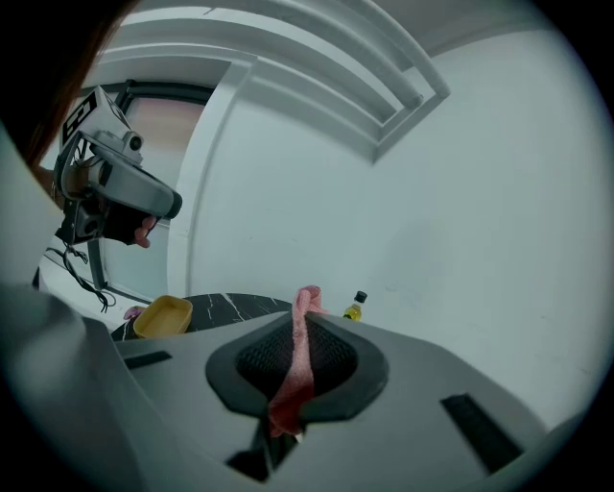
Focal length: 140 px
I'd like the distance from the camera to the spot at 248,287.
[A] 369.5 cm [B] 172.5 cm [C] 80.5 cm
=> [C] 80.5 cm
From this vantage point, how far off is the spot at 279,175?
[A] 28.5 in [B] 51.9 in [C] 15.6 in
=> [A] 28.5 in
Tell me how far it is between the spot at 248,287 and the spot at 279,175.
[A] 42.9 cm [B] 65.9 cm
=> [B] 65.9 cm
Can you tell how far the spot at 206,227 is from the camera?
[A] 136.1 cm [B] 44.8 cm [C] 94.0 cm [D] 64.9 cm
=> [D] 64.9 cm
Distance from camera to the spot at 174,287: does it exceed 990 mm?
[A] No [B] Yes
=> [A] No
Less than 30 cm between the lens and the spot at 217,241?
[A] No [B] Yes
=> [A] No
